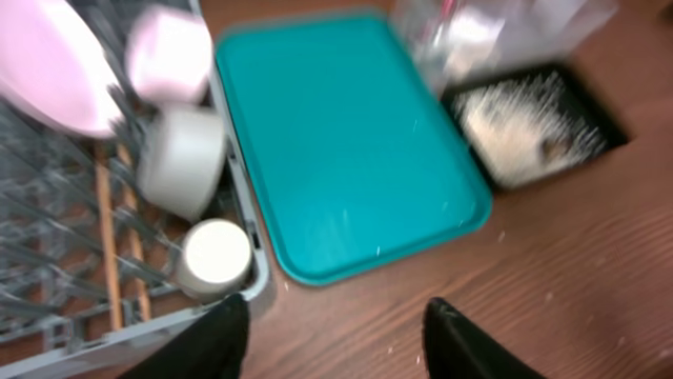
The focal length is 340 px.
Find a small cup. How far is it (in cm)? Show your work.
Position in the image: (216, 256)
Opposite edges: (197, 299), (231, 222)
Size in the image = sqrt((231 - 197)**2 + (299 - 222)**2) = 84 px
Actual size ~ 7.7 cm
Distance from the camera = focal length * actual size / size in the image = 340 * 7.7 / 84 = 31.2 cm
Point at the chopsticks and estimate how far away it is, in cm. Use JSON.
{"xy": [105, 242], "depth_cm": 36.9}
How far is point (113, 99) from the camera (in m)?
0.383
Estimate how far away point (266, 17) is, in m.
0.575
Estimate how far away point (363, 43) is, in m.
0.579
